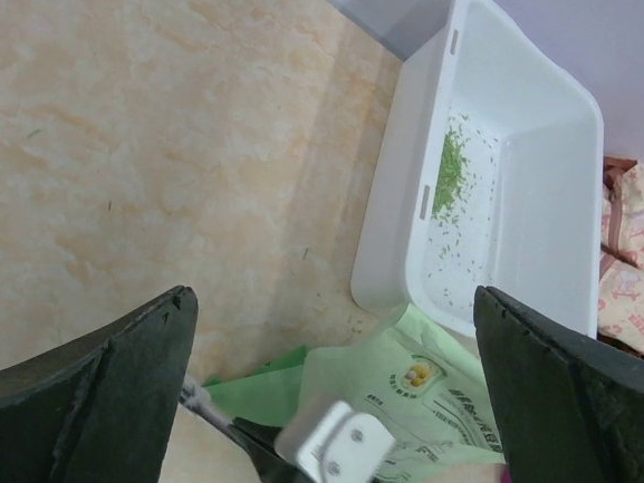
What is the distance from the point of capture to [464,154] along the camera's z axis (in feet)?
2.424

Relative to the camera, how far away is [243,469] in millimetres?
479

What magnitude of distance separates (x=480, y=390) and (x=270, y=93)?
399 millimetres

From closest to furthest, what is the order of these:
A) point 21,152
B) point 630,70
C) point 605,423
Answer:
point 605,423
point 21,152
point 630,70

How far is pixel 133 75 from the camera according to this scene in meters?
0.488

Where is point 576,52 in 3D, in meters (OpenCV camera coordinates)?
(0.348, -0.258, 0.642)

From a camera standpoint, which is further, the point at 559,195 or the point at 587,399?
the point at 559,195

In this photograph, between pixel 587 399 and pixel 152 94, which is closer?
pixel 587 399

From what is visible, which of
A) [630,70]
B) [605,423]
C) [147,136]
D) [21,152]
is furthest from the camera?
[630,70]

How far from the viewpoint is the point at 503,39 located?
2.046ft

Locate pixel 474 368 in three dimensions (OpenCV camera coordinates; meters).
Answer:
(0.118, 0.098, 0.368)

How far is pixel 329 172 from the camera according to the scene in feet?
1.964

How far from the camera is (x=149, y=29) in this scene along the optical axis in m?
0.505

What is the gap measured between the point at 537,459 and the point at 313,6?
64.3 cm

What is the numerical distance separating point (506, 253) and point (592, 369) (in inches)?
27.11

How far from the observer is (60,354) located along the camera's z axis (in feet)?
0.306

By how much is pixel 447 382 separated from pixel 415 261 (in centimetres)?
11.4

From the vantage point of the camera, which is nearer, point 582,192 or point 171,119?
point 171,119

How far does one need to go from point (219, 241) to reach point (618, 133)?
2.168 feet

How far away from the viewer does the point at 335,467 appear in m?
0.238

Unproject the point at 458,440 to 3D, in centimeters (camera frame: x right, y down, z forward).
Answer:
(12.5, 18.2, 43.9)

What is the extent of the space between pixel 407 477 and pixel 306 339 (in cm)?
17.4

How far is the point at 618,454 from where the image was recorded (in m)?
0.073
